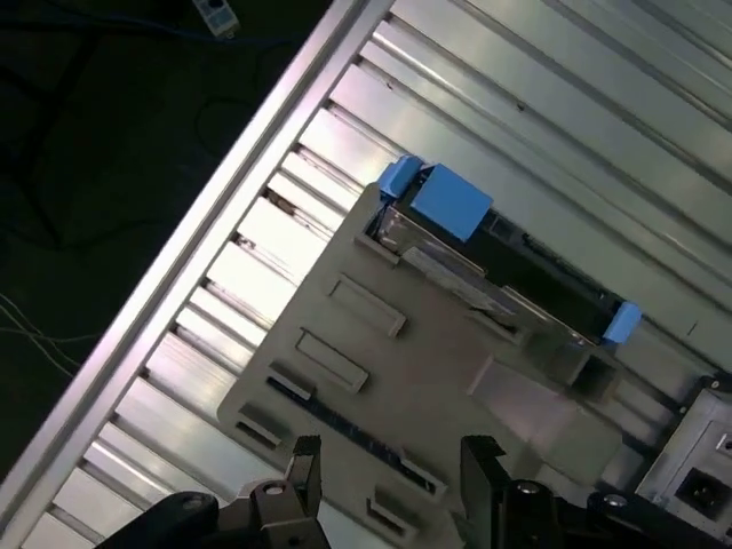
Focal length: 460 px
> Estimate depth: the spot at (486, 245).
about 17.8 cm
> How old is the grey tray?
The photo can't show how old the grey tray is.
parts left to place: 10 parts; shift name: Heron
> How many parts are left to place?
There are 10 parts left to place.
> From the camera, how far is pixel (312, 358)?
about 31.6 cm
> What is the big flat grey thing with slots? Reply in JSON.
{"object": "holder tray"}
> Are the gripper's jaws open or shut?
The gripper's jaws are open, with a gap between them.
